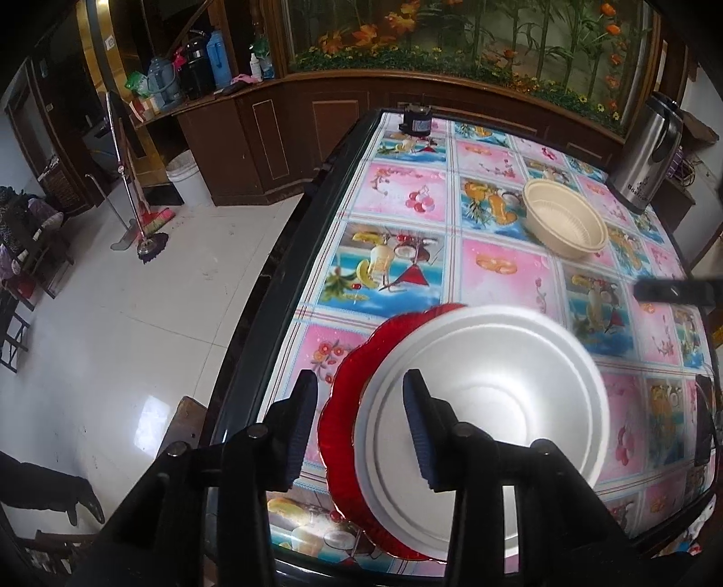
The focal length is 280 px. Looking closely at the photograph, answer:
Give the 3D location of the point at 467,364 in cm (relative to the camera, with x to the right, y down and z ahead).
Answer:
(6.9, 3.8, 16.7)

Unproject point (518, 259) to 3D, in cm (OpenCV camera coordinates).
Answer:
(19.8, -5.7, 30.5)

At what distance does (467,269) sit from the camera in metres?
0.30

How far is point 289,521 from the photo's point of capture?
172 millimetres

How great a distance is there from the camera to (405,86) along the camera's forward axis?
36.83 inches

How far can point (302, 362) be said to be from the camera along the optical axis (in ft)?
0.83

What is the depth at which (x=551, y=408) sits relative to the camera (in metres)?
0.14

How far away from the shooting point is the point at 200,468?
0.211 feet

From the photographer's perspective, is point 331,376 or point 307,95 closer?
point 331,376

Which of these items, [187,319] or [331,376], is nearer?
[331,376]

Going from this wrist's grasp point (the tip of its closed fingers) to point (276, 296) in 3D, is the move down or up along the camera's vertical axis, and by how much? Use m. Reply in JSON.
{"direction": "up", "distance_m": 0.043}

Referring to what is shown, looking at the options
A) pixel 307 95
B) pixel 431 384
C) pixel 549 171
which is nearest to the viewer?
pixel 431 384

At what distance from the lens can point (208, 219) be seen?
1520 millimetres

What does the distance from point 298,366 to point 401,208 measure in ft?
0.80

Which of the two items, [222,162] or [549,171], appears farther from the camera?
[222,162]

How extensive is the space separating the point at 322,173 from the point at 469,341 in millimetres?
375

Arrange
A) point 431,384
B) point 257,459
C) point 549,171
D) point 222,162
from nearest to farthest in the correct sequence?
point 257,459 < point 431,384 < point 549,171 < point 222,162

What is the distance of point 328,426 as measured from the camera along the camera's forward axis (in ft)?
0.58

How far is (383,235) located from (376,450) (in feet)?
0.83

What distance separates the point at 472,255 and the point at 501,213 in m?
0.11

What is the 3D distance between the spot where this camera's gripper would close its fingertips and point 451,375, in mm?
69

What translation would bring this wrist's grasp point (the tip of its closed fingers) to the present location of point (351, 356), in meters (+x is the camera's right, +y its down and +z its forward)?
(-0.007, 0.004, 0.074)

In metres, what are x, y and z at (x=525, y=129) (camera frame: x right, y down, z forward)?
(0.779, -0.830, 0.950)

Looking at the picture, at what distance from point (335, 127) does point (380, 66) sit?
0.40 metres

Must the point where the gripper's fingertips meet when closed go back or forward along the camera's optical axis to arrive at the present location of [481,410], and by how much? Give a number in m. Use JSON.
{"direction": "forward", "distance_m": 0.031}

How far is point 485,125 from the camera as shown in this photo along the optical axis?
0.51 meters

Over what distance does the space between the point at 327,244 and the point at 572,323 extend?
31.3 cm
